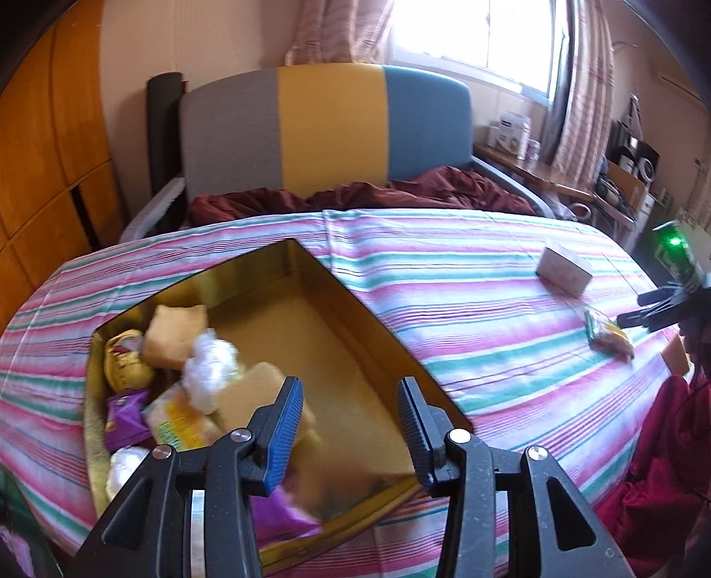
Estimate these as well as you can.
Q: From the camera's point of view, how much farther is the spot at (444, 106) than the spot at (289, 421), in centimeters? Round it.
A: Approximately 70 cm.
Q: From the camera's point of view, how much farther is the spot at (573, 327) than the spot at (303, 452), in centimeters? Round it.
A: Approximately 10 cm.
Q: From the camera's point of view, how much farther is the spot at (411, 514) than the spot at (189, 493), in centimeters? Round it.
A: Approximately 9 cm.
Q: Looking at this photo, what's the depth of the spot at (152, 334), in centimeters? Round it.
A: Approximately 21 cm.
